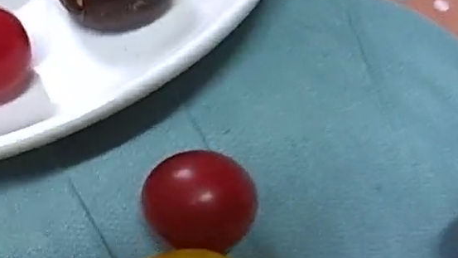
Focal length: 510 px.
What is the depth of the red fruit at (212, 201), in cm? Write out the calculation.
Physical size ~ 3.2 cm
Endpoints: (141, 195), (257, 205)
Apparent size = sqrt((257 - 141)**2 + (205 - 195)**2) = 116 px
Distance = focal length * physical size / apparent size = 510 * 3.2 / 116 = 14.1 cm
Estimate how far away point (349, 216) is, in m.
0.160
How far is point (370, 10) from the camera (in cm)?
19.5
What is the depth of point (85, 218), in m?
0.156
